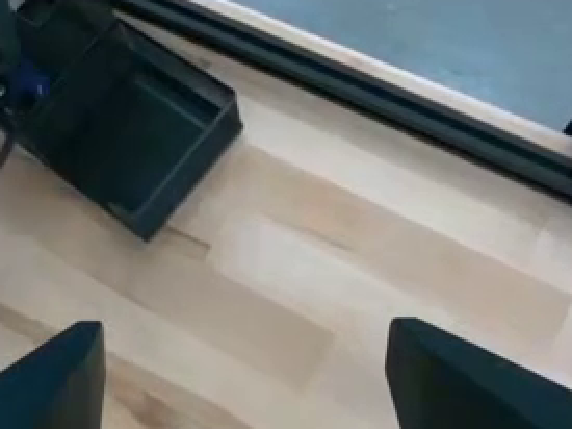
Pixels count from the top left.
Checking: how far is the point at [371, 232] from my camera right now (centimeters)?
43.7

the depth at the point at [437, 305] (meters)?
0.420

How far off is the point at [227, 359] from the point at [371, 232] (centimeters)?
12.0

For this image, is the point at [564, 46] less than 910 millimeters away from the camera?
no

